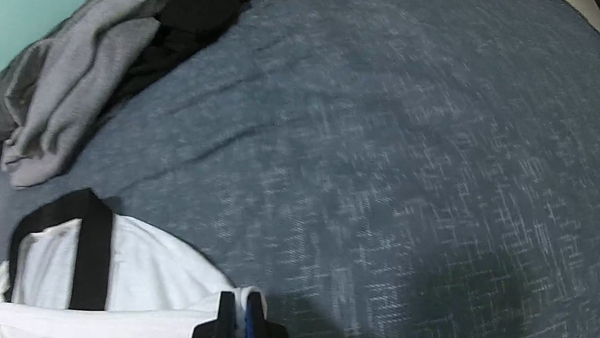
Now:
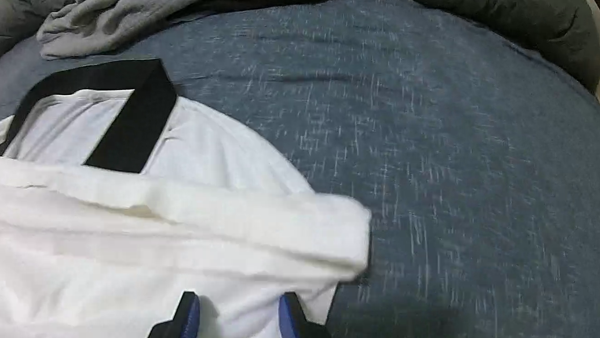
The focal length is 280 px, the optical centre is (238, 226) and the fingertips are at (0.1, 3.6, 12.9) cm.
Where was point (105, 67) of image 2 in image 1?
[57, 203]
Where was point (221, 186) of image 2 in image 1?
[159, 303]
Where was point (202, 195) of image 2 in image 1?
[147, 321]
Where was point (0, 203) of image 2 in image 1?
out of view
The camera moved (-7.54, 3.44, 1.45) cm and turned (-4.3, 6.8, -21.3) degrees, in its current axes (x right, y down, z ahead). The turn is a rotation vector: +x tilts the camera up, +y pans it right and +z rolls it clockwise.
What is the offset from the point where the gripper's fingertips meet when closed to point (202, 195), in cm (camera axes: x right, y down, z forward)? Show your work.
Match in image 1: (147, 321)
Lens distortion: too large to triangulate
Depth by eye ≈ 14.7 cm
Right of the camera = (x - centre x) * depth / focal length = (202 - 238) * 14.7 / 280 = -1.9 cm
Down from the camera = (y - centre y) * depth / focal length = (195 - 226) * 14.7 / 280 = -1.6 cm
From the fingertips = (right, down, depth) - fingertips = (-1.9, -1.6, 14.7) - (0.1, 3.6, 12.9) = (-2.0, -5.2, 1.8) cm
Is that point where the fingertips would close? no
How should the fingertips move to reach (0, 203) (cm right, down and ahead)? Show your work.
Match in image 1: out of view, so can't triangulate
Depth by eye ≈ 17.3 cm
Right of the camera ≈ -20.3 cm
Down from the camera ≈ -1.9 cm
From the fingertips = (right, down, depth) - fingertips = (-20.3, -1.9, 17.3) - (0.1, 3.6, 12.9) = (-20.4, -5.5, 4.4) cm
Is that point where the fingertips would close? no
